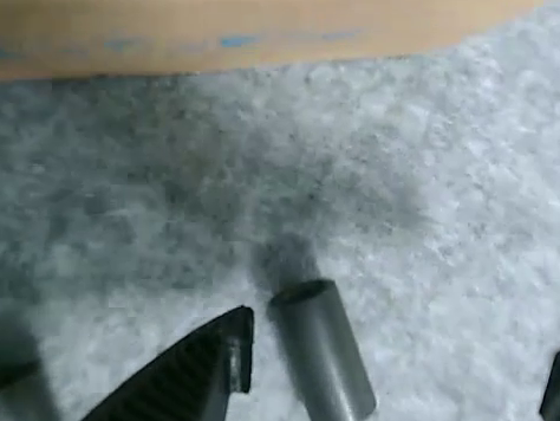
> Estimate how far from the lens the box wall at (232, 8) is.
Roughly 0.094 meters.
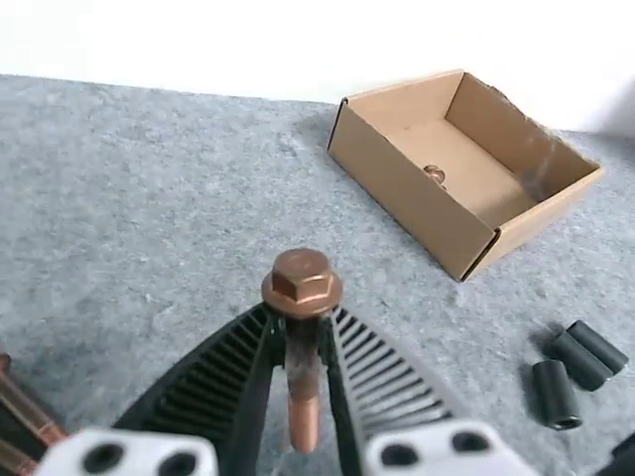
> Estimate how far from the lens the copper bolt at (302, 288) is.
Roughly 0.116 meters.
